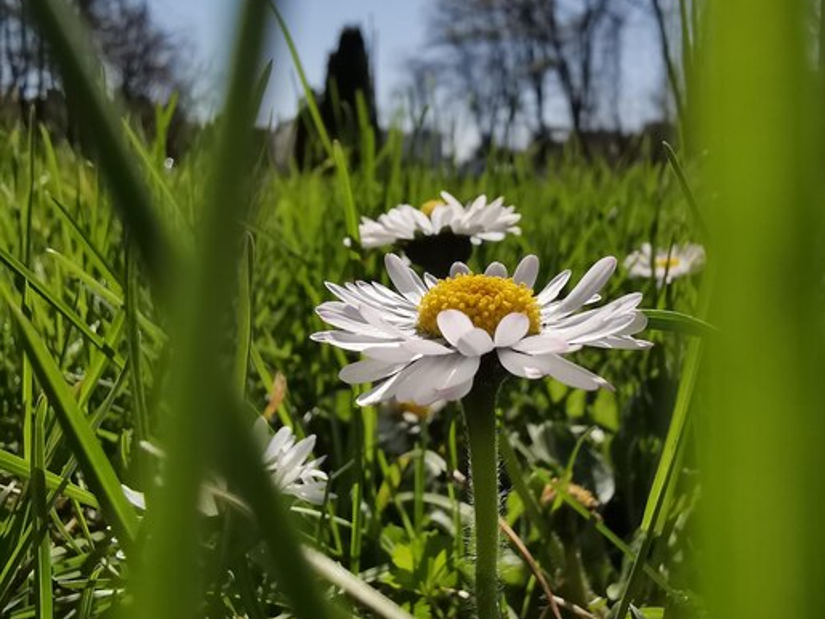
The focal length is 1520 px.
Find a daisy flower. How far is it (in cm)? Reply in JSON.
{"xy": [473, 329], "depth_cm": 10.4}
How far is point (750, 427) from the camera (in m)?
0.052
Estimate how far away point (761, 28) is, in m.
0.052
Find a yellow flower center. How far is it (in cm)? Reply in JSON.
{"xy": [478, 302], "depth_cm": 11.5}
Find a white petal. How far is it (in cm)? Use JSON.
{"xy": [367, 371], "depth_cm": 10.5}
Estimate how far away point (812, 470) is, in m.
0.053
